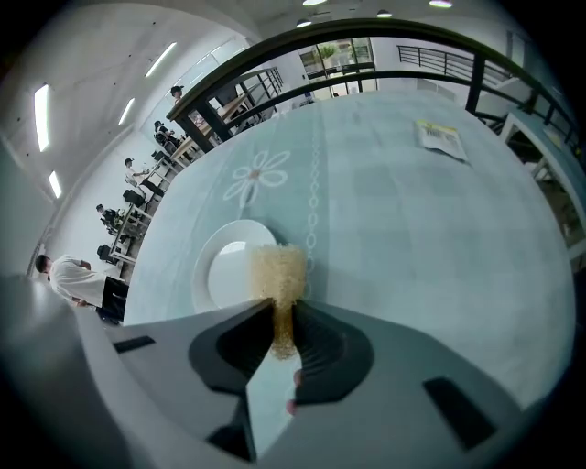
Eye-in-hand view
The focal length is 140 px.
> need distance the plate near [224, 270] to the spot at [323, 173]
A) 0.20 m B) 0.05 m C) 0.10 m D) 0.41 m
A) 0.20 m
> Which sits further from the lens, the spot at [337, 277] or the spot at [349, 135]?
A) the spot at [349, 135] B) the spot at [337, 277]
A) the spot at [349, 135]
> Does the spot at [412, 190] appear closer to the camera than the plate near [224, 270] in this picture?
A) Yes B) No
A) Yes
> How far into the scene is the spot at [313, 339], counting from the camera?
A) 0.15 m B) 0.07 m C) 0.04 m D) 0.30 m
B) 0.07 m
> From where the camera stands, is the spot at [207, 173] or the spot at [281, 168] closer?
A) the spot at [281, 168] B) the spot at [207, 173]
A) the spot at [281, 168]
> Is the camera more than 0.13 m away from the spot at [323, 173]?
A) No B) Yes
B) Yes
